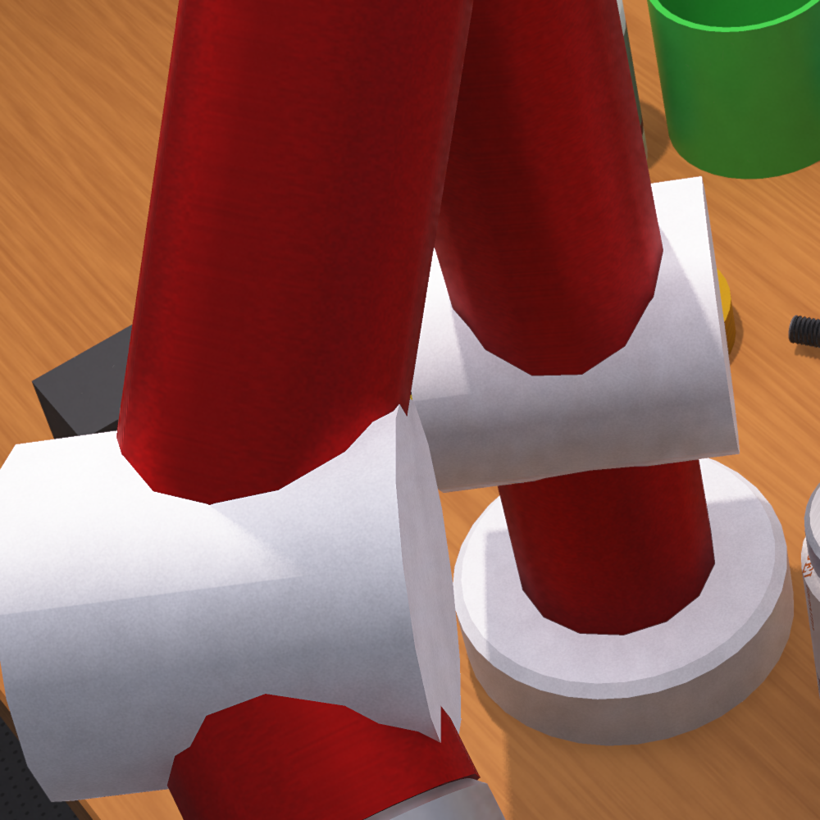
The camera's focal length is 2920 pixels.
For the surface at x=730, y=599 versus the surface at x=712, y=110, the deeper object is the surface at x=712, y=110.
The range from the camera to the surface at x=635, y=425 is 38.2 inches.
The surface at x=628, y=20 appears at a camera distance of 54.0 inches.
The range from the camera to the surface at x=56, y=557 is 28.6 inches.
The camera sees the surface at x=790, y=153 at a depth of 49.9 inches.
